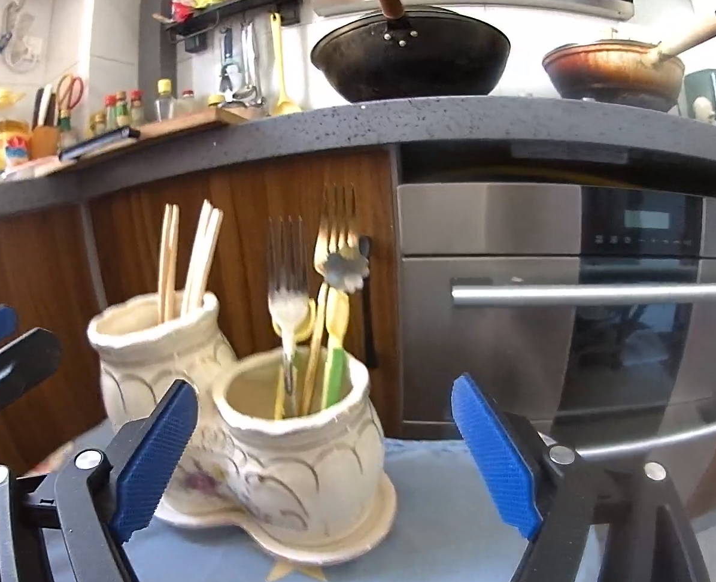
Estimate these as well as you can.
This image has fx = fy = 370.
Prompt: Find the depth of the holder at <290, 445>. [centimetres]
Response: ~15.1cm

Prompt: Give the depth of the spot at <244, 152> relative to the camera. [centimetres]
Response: ~36.1cm

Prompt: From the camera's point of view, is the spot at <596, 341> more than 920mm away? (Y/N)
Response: N

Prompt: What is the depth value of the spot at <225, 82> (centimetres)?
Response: ~86.0cm

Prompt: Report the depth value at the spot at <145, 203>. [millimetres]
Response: ~435mm

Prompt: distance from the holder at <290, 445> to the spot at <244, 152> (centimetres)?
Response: ~31.4cm

